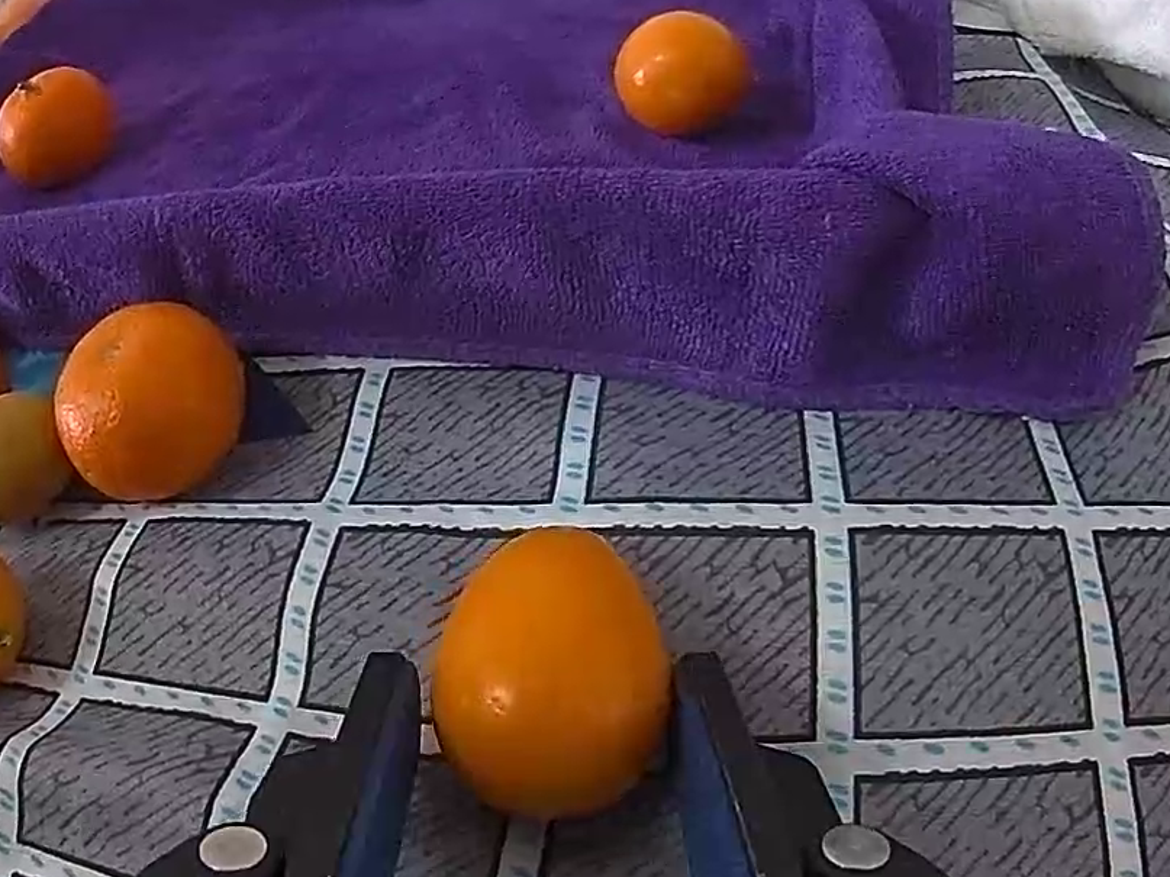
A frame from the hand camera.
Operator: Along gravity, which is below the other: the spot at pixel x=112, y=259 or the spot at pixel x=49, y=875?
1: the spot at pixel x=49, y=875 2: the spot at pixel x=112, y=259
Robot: 1: the spot at pixel x=49, y=875
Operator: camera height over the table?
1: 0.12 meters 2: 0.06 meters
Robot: 1: 0.12 meters
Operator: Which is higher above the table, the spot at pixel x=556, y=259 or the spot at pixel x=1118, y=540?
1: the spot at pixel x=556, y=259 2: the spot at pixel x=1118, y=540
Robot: 1: the spot at pixel x=556, y=259
